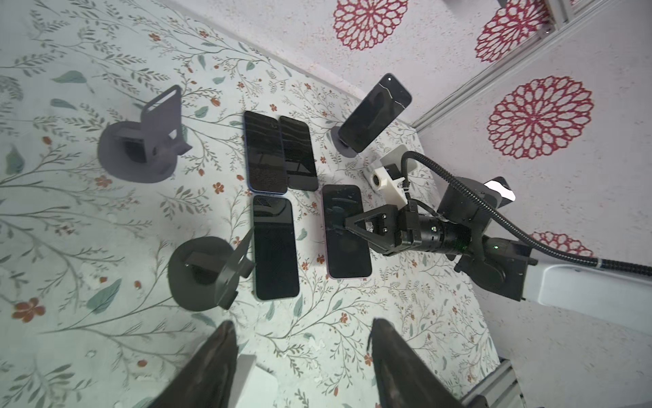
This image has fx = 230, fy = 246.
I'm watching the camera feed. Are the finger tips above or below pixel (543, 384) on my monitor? above
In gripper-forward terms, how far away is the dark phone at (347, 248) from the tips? 240 millimeters
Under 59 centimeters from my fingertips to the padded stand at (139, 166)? yes
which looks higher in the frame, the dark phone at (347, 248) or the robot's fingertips the dark phone at (347, 248)
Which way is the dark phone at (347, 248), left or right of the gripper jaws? right
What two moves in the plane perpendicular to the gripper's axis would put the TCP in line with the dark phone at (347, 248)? right 71 millimeters, down 144 millimeters
